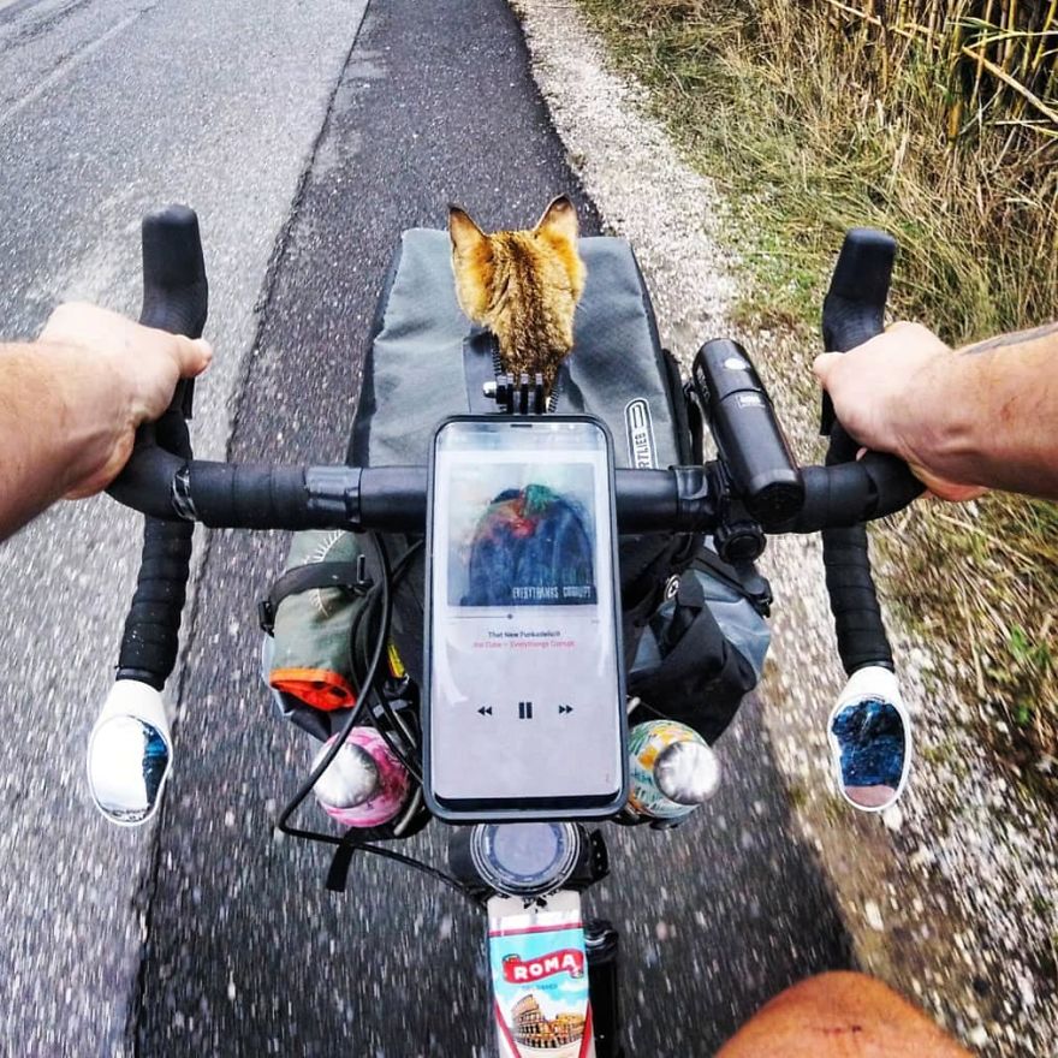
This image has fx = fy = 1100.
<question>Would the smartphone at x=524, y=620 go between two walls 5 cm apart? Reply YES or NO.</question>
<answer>NO</answer>
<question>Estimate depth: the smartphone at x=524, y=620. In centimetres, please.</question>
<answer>approximately 47.4 cm</answer>
